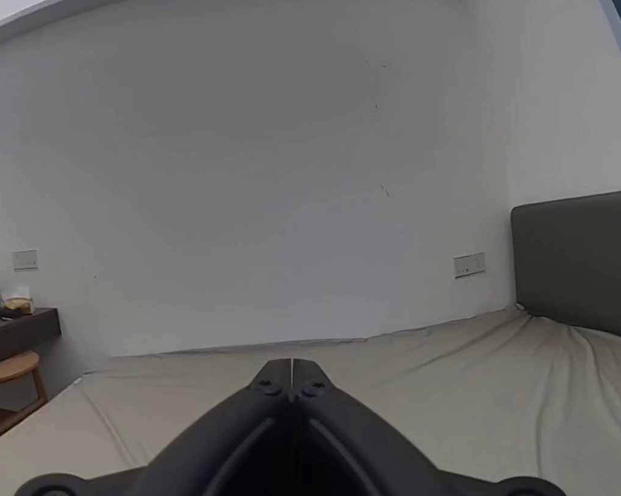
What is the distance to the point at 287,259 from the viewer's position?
58.40 inches

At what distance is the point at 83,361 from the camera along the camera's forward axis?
1.42 meters

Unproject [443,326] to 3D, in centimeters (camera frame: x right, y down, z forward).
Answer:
(60.8, 36.6, 148.7)

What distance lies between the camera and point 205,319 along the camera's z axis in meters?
1.46

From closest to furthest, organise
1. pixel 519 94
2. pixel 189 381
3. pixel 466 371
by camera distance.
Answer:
pixel 466 371 < pixel 189 381 < pixel 519 94

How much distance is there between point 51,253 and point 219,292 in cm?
88.3

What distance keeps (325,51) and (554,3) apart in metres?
1.08

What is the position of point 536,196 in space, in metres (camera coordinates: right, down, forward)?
(1.061, -0.215, 1.385)

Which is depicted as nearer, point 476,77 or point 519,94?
point 519,94

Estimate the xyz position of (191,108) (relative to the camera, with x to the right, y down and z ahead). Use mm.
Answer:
(-543, -631, 1416)

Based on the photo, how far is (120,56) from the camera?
1368 mm

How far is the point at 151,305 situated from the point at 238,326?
409 millimetres

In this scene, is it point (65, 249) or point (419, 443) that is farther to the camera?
point (65, 249)

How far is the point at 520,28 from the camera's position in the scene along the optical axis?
1.18m

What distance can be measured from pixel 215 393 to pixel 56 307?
1.01 metres

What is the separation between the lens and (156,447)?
28.39 inches

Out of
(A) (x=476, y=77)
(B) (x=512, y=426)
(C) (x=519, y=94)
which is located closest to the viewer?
(B) (x=512, y=426)

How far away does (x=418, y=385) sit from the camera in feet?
3.21

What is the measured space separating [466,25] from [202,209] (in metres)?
1.72

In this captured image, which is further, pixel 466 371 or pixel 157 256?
pixel 157 256

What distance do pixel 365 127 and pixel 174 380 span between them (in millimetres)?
1328

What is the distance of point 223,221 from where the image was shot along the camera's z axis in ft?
4.76

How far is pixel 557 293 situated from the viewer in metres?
1.23
